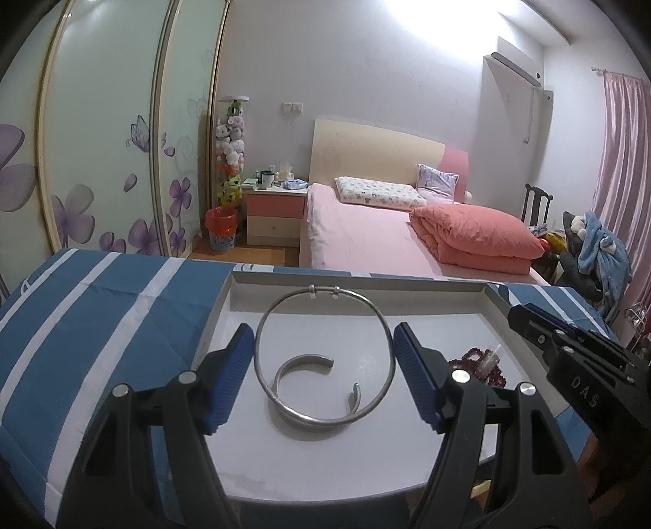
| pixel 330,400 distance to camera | 17.1 cm |
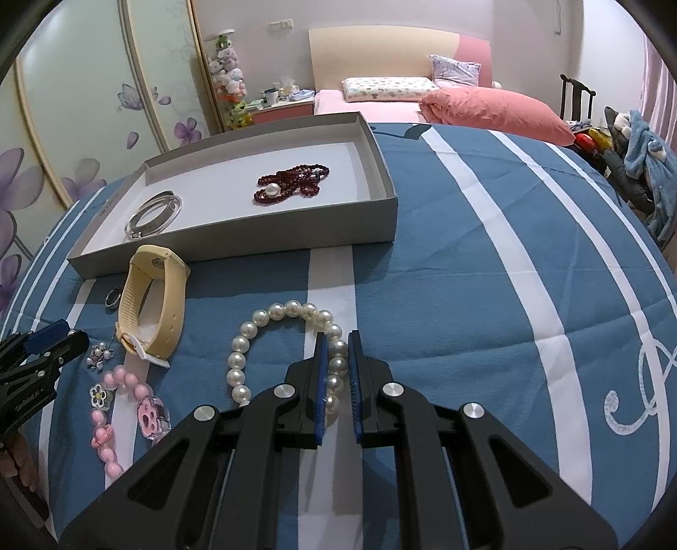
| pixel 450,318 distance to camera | 13.4 cm |
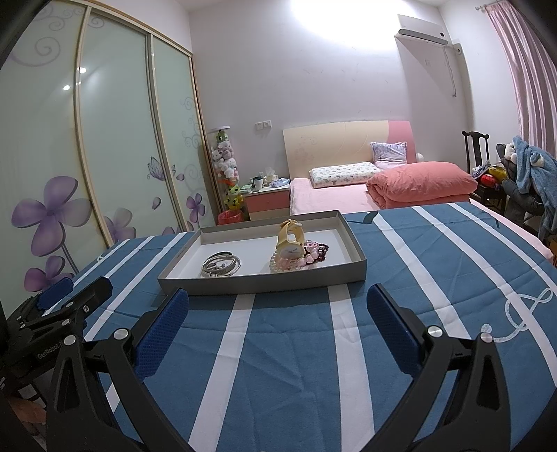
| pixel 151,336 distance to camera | 6.3 cm |
